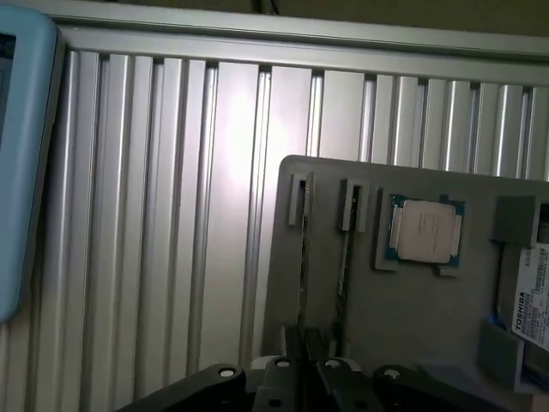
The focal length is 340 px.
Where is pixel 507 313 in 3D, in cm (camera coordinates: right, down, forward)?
(16.3, 7.2, 23.3)

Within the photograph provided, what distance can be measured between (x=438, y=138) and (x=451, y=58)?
0.062m

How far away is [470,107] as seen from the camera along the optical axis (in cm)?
25.9

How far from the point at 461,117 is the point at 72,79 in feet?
0.969

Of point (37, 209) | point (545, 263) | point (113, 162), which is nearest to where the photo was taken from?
point (545, 263)

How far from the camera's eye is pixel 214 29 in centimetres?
25.0

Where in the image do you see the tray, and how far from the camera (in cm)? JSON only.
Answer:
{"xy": [428, 300], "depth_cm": 24.9}

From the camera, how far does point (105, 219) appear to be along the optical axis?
9.95 inches

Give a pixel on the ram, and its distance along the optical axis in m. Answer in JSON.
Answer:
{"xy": [304, 248], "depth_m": 0.245}

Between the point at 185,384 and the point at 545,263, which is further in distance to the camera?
the point at 545,263

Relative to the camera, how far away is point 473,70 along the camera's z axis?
0.836 feet

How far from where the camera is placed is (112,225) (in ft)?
0.830

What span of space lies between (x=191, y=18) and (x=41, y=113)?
4.91 inches

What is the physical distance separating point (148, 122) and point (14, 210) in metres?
0.106

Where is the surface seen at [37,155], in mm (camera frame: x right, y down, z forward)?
(-157, -36, 222)

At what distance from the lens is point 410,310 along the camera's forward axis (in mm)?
249

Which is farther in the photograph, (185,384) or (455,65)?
(455,65)

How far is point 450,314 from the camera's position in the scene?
0.249 meters

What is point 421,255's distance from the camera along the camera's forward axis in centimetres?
23.5

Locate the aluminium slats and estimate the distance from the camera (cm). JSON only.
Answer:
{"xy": [232, 154], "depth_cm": 25.4}
